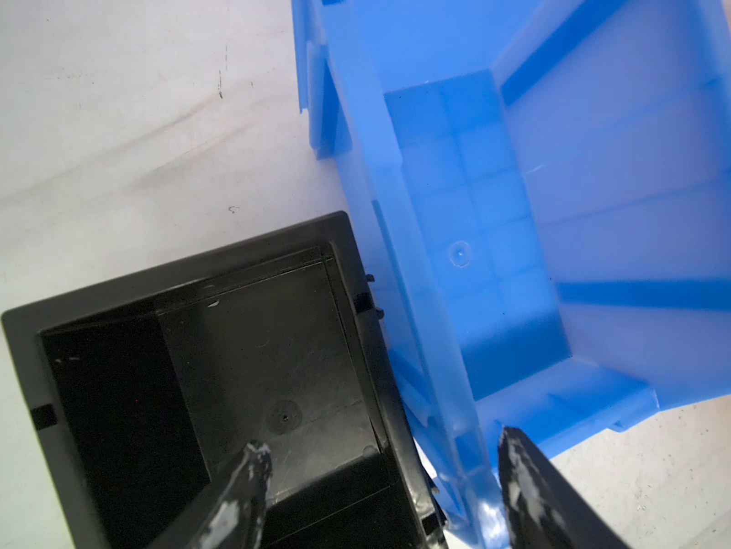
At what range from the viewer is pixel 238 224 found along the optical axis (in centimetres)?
18.4

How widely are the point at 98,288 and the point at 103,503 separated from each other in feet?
0.238

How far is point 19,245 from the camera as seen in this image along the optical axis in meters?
0.163

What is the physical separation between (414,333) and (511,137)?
18.1cm

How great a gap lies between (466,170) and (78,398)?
22.8cm

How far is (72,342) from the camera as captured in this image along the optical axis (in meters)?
0.116

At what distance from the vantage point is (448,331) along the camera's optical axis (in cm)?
10.1

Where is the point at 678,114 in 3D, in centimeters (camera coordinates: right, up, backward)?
(13.4, 6.4, -13.2)

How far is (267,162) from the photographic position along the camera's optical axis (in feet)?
0.615

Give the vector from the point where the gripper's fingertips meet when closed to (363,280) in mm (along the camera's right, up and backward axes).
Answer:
(-1, 49, -27)

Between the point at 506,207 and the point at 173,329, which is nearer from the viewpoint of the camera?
the point at 173,329

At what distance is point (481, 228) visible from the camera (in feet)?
0.699

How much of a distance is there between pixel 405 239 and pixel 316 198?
109 mm

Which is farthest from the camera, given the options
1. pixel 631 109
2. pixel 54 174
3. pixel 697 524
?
pixel 697 524

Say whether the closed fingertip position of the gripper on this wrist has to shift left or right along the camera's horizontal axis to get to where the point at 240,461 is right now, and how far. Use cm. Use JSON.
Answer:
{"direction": "left", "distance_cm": 3.3}

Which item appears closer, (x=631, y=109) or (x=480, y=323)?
(x=631, y=109)

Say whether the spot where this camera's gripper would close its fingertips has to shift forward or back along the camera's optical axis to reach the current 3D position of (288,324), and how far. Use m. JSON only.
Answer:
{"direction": "forward", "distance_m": 0.092}

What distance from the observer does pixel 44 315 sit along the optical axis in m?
0.103

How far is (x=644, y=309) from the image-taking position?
16.9 centimetres

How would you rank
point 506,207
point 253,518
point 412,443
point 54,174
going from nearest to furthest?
point 253,518
point 412,443
point 54,174
point 506,207

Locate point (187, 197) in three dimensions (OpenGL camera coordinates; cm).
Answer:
(-10.3, 4.1, -17.9)

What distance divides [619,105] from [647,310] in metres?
0.101

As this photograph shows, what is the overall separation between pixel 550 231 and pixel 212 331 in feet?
0.741

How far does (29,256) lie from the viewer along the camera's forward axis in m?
0.164

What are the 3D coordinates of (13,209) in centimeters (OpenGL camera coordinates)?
(-18.5, 3.2, -16.3)

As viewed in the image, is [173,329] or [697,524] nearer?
[173,329]

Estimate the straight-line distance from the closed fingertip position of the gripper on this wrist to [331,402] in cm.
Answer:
10.2
